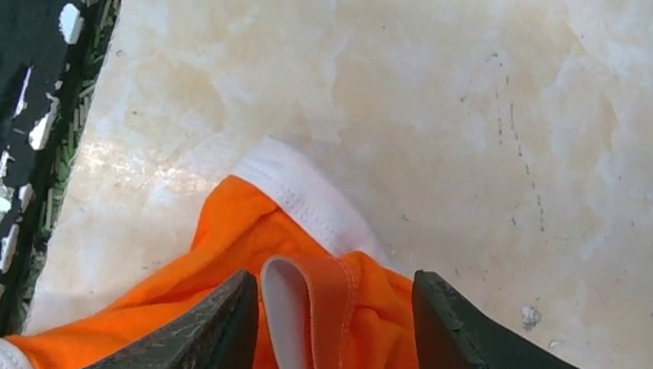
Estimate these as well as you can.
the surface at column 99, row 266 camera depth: 17.4 centimetres
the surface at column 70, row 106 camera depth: 17.5 centimetres
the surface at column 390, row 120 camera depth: 19.5 centimetres
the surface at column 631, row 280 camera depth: 20.9 centimetres
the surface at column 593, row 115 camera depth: 21.0 centimetres
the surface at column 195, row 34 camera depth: 18.4 centimetres
